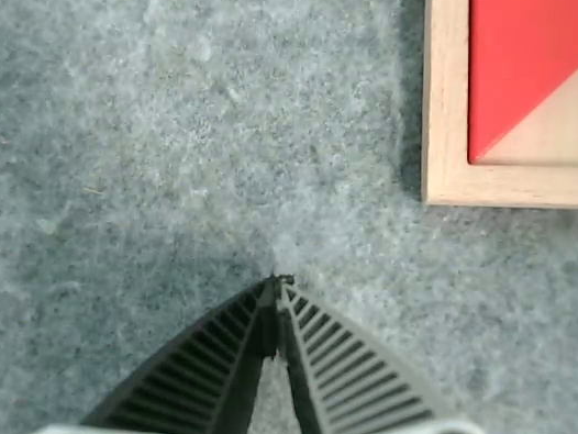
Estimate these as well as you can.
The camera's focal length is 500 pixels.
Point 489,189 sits 12.5 cm from the camera.
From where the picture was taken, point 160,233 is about 14.1 cm away.
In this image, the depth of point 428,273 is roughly 13.3 cm.
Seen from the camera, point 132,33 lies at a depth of 14.7 cm.
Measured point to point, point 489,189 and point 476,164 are 0.7 cm apart.
